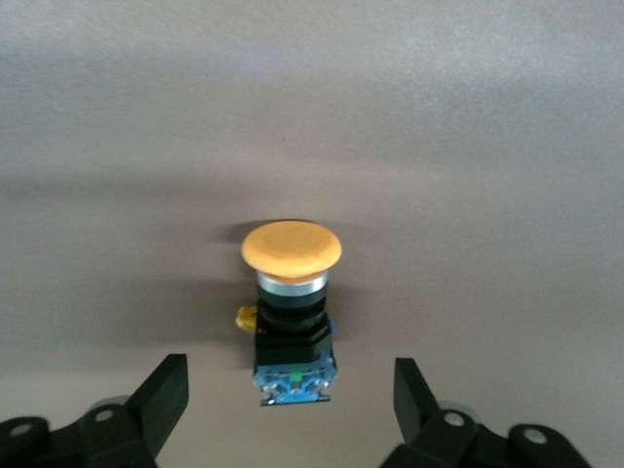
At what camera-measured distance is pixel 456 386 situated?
8.50 inches

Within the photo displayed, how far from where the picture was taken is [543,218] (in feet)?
0.587

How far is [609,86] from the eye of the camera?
6.18 inches

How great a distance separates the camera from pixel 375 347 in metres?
0.199

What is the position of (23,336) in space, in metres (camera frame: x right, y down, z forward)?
(-0.138, 0.047, 0.177)

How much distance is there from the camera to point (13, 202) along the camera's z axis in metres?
0.153

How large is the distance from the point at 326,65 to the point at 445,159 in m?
0.064

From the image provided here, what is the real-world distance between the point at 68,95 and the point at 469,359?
22.6cm

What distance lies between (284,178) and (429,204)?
0.217 feet

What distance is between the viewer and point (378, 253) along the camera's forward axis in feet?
0.584

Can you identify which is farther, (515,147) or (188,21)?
(515,147)

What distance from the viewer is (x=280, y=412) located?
211 millimetres

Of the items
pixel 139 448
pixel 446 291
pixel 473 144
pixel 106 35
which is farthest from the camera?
pixel 446 291

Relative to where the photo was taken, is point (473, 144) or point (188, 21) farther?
point (473, 144)

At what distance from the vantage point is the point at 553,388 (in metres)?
0.224

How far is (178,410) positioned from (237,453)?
0.318 ft

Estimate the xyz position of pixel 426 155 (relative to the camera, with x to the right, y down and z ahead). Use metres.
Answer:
(0.048, -0.035, 0.161)

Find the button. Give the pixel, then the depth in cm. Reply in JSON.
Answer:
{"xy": [292, 310], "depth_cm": 15.1}
